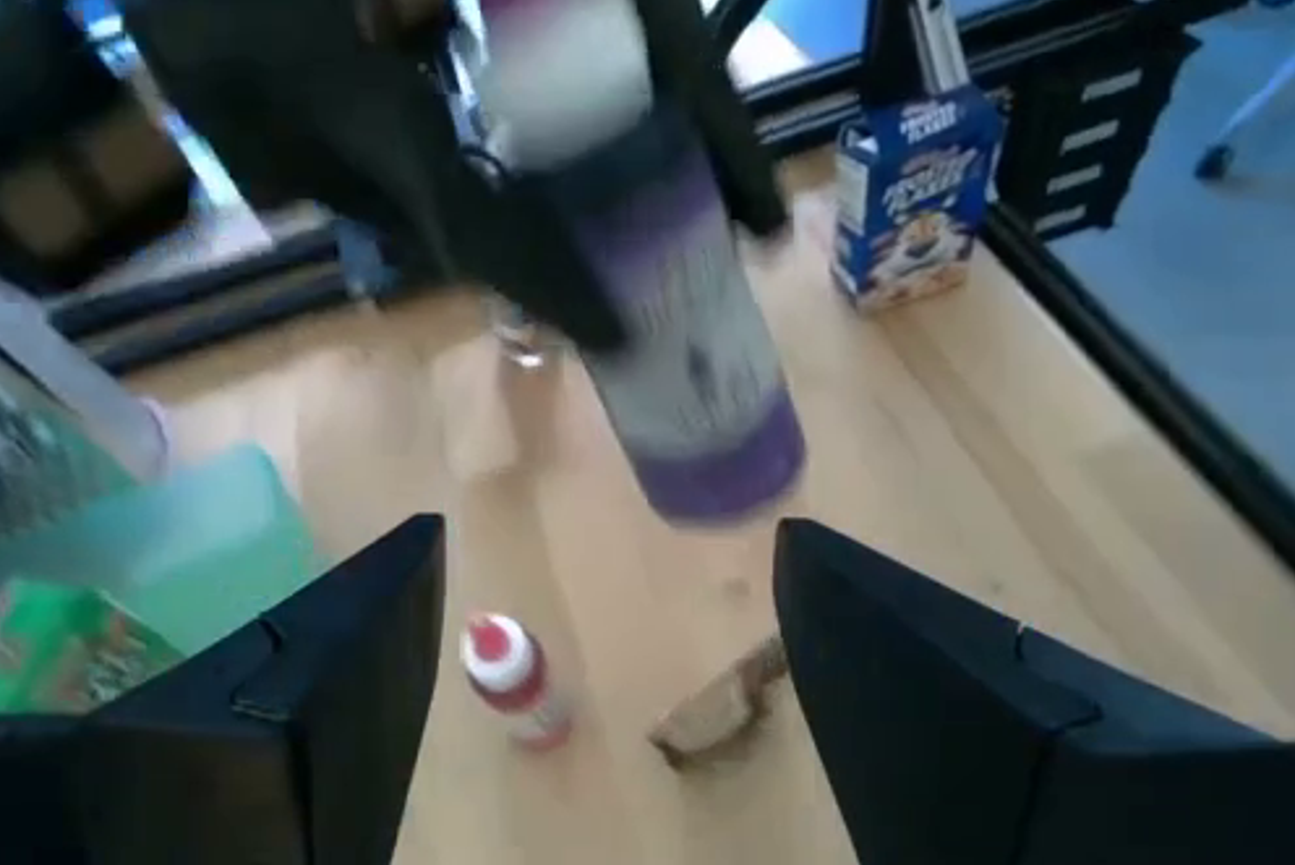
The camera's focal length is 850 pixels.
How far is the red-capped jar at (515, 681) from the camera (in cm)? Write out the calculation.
Physical size ≈ 2.9 cm
Edges: (484, 697), (547, 665)
Size in the image = √((547 − 484)² + (697 − 665)²) = 71 px
Depth = focal length × physical size ÷ size in the image = 850 × 2.9 ÷ 71 = 34.7 cm
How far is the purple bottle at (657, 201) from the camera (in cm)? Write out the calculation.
Physical size ≈ 2.5 cm
Edges: (575, 234), (714, 180)
Size in the image = √((714 − 575)² + (234 − 180)²) = 149 px
Depth = focal length × physical size ÷ size in the image = 850 × 2.5 ÷ 149 = 14.3 cm
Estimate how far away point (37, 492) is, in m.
0.51
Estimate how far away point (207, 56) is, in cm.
12.5
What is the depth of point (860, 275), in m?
0.51
